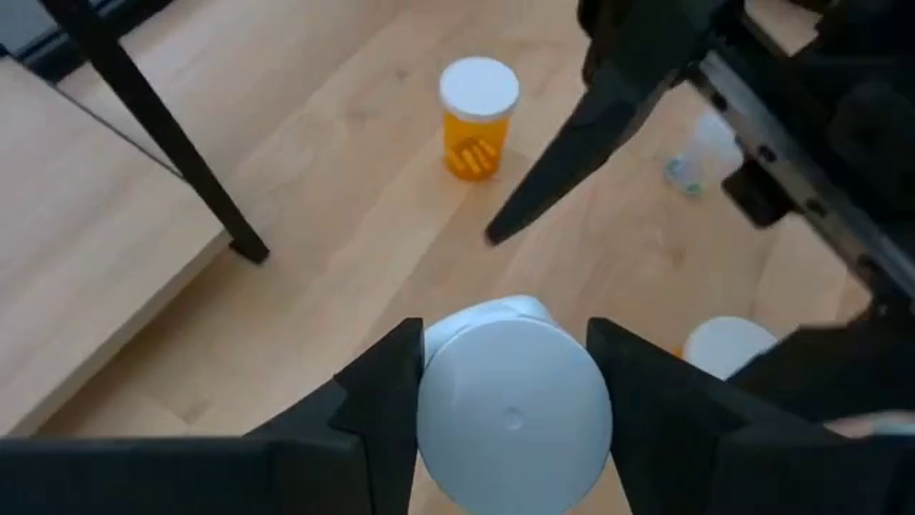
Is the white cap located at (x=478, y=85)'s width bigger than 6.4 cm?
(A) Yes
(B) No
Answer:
B
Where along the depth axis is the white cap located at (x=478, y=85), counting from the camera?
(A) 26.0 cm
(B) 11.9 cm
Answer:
A
